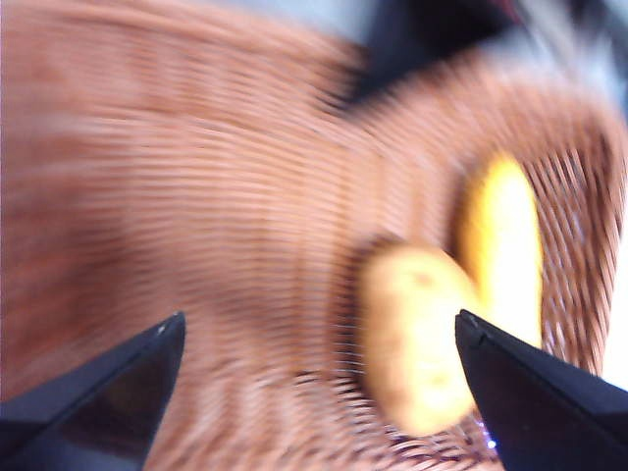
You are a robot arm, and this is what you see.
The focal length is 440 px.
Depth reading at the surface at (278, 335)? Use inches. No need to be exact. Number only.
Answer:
9
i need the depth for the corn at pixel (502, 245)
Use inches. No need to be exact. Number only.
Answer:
9
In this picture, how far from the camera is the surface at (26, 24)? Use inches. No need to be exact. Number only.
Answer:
7
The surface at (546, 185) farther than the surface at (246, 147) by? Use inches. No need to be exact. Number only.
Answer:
2
